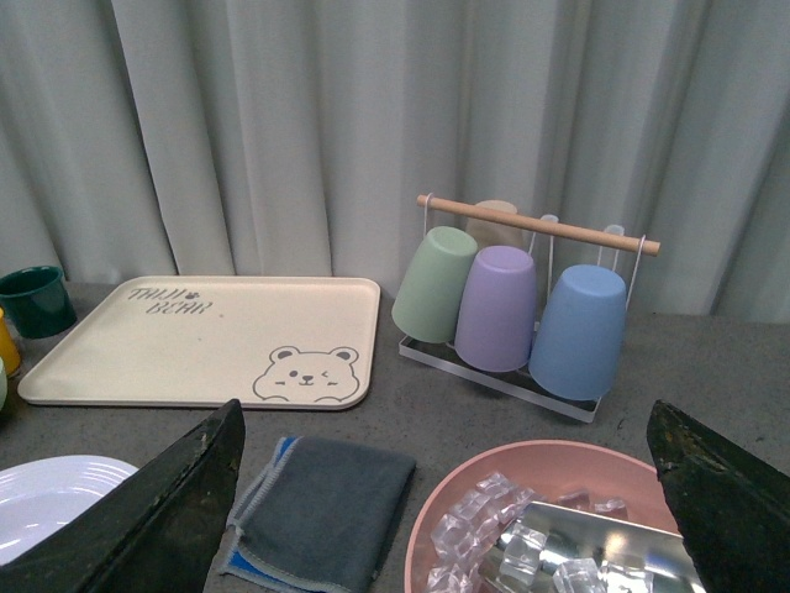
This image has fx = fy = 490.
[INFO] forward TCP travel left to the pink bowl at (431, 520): 11.5 cm
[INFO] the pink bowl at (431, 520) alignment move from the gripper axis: right 1.3 cm, then down 19.3 cm
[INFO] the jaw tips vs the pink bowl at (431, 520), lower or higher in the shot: higher
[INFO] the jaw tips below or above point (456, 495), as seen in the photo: above
